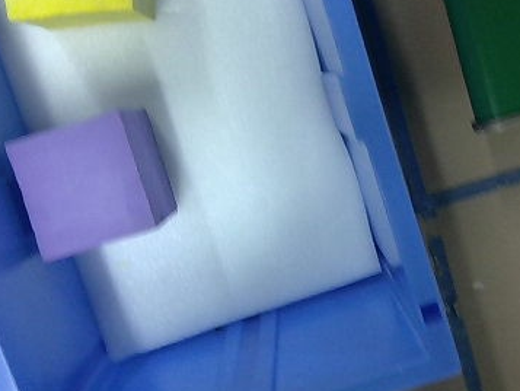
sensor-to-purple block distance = 0.340 metres
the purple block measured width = 0.075 metres
